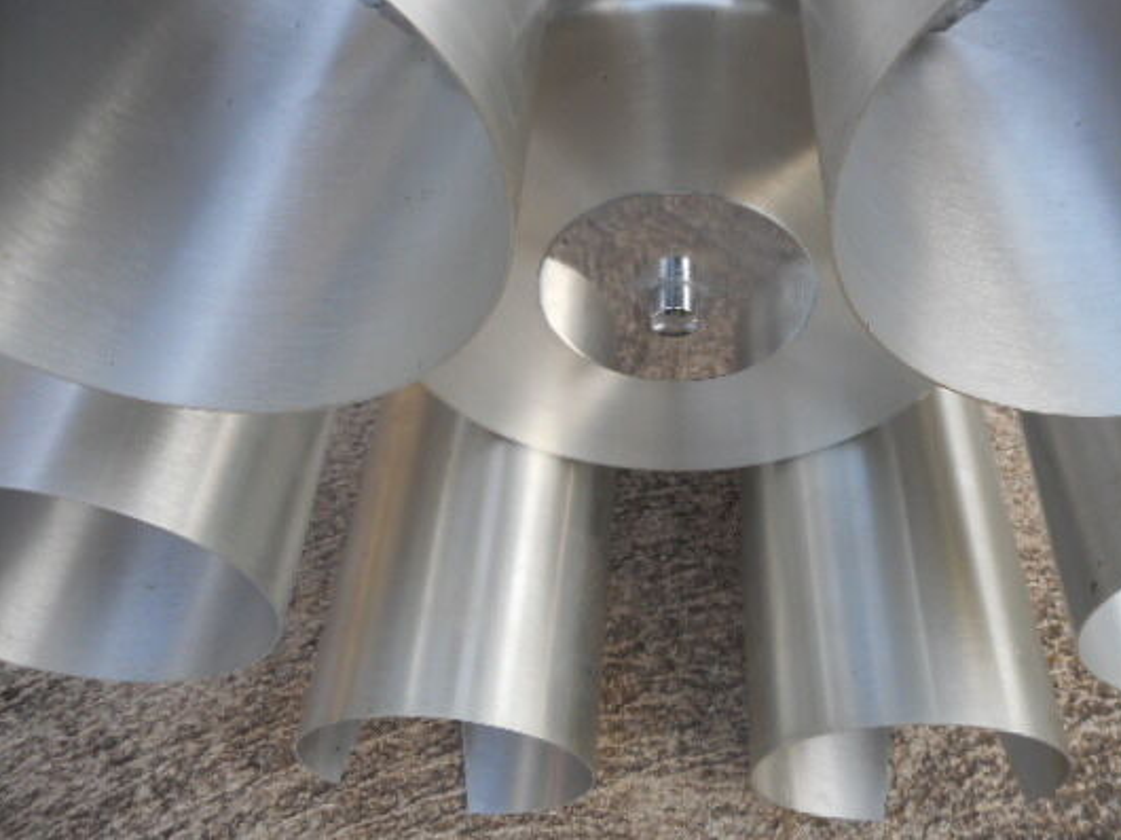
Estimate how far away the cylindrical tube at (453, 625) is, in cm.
39.1
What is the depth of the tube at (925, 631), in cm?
38.1
